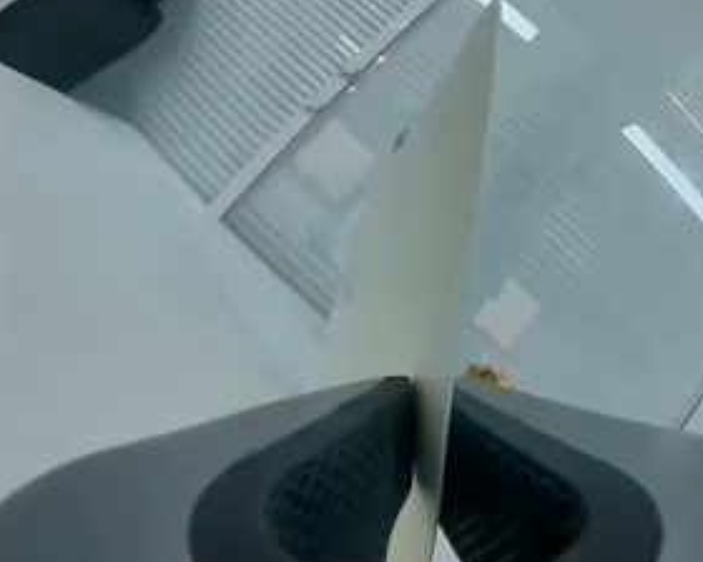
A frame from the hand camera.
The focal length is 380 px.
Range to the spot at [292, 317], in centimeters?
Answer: Roughly 58.4 cm
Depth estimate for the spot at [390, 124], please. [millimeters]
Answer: Roughly 656 mm
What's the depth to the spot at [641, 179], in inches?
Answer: Roughly 24.8 in
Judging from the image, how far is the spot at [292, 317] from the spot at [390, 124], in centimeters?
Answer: Roughly 38.6 cm
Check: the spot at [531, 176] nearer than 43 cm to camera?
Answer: No
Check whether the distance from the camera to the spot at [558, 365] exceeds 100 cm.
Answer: No
